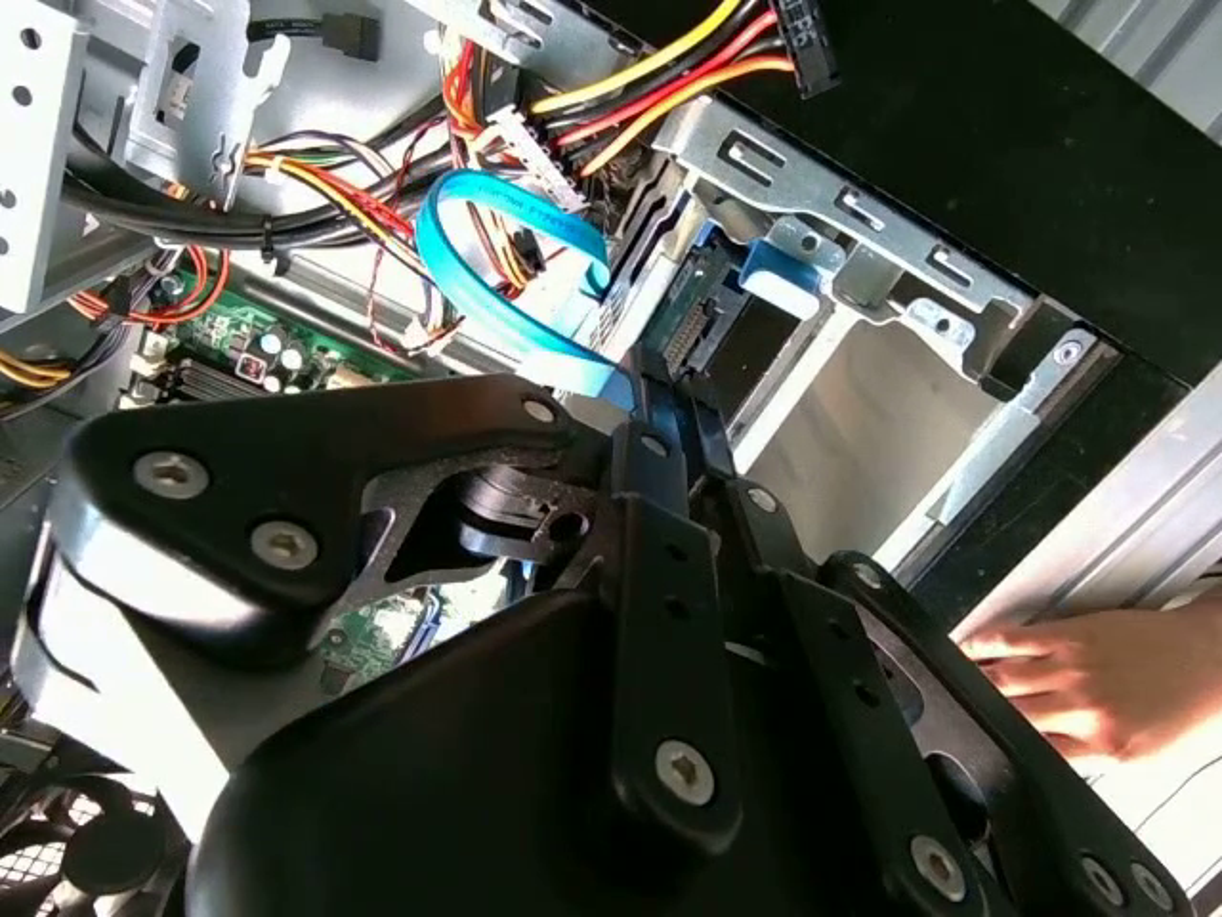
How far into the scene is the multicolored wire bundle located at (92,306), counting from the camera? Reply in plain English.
I'd say 26.1 cm.
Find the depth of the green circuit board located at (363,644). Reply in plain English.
The green circuit board located at (363,644) sits about 39.0 cm away.
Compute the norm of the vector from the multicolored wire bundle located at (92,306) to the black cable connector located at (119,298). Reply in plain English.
Around 1.1 cm, point to point.
